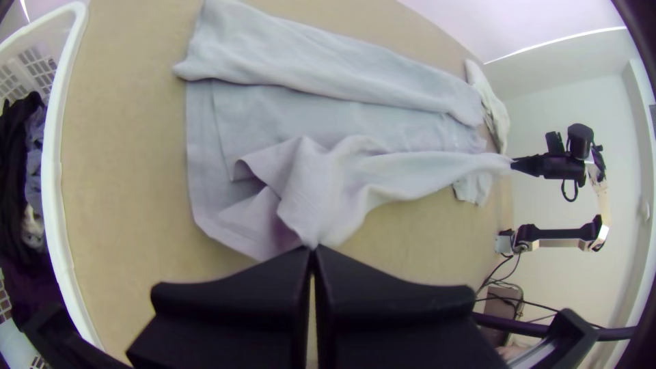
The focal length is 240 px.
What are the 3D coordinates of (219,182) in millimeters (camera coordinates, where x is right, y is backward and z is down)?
(-86, -208, -6)

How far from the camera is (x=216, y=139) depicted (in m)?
0.209

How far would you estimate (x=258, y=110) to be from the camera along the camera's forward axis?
22.9 cm

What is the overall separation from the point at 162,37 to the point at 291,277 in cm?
27.4

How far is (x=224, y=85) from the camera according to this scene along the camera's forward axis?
213 millimetres

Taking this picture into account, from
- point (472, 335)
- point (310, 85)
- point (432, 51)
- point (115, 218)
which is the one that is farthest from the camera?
point (432, 51)

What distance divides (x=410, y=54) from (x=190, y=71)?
406mm

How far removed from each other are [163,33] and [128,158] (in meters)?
0.145

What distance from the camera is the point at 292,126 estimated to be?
247 millimetres

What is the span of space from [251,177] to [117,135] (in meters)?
0.143

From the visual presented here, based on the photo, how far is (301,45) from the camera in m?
0.258

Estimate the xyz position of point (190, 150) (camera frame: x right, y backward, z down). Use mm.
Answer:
(-112, -197, -36)

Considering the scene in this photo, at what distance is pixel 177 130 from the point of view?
192 mm

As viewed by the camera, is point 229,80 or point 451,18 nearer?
point 229,80

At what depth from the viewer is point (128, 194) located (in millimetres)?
166

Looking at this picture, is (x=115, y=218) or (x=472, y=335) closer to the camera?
(x=472, y=335)

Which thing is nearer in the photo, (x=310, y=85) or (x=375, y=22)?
(x=310, y=85)

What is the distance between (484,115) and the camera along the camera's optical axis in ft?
1.805

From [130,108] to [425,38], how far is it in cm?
59.9

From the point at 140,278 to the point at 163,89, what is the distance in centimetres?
18.2

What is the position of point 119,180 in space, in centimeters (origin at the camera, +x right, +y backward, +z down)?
(-17.5, -16.2, -0.8)

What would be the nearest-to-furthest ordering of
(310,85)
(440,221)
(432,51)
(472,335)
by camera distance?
(472,335) → (310,85) → (440,221) → (432,51)

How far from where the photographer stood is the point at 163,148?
0.185 meters
